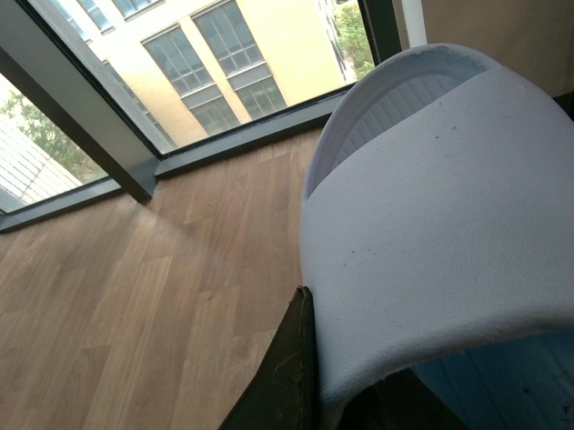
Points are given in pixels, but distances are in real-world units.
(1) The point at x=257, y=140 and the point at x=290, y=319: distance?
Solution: My estimate is 111.9 cm.
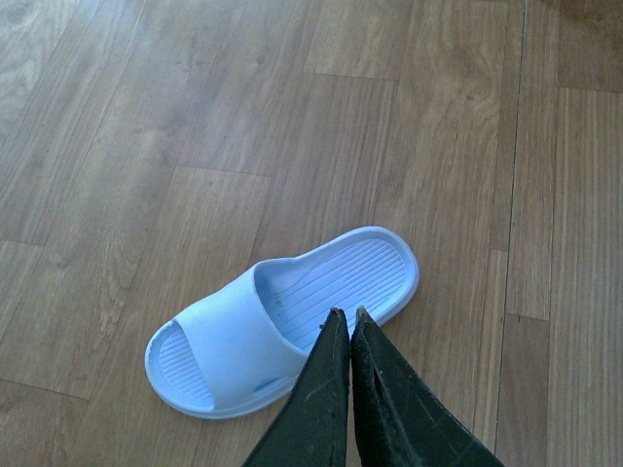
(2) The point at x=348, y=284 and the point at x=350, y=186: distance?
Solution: My estimate is 10.4 cm.
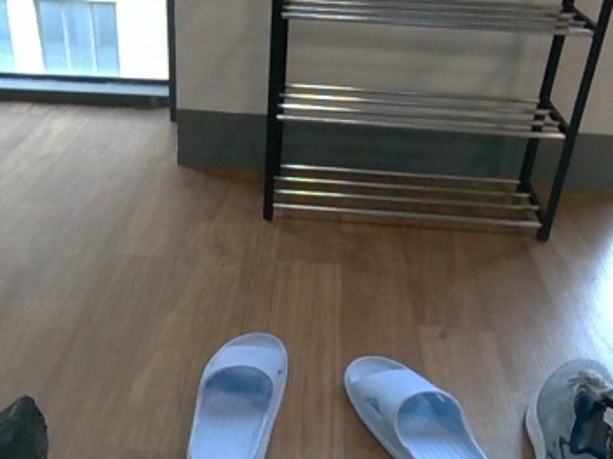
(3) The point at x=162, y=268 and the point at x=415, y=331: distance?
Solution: My estimate is 39.2 cm.
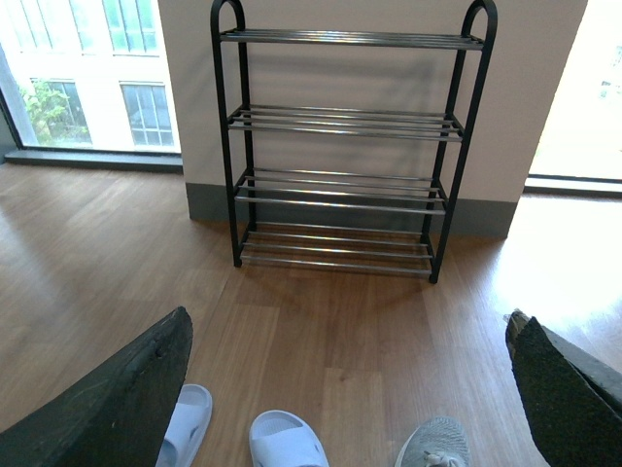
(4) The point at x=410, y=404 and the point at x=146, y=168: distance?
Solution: My estimate is 126.7 cm.
